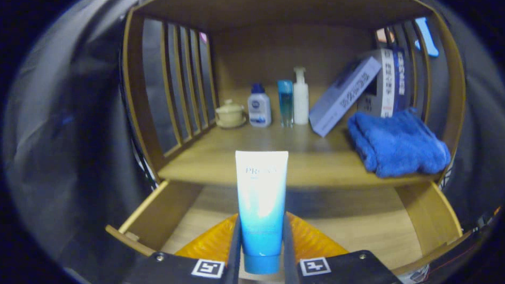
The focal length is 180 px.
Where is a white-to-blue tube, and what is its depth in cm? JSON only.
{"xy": [261, 207], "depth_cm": 11.8}
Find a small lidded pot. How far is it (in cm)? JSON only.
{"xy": [230, 114], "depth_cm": 46.7}
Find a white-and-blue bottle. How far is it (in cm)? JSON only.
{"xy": [259, 107], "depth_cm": 44.5}
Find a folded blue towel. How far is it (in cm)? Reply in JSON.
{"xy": [395, 146], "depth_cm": 20.6}
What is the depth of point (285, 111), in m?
0.45
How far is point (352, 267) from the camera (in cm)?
5.4
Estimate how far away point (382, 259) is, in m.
0.19
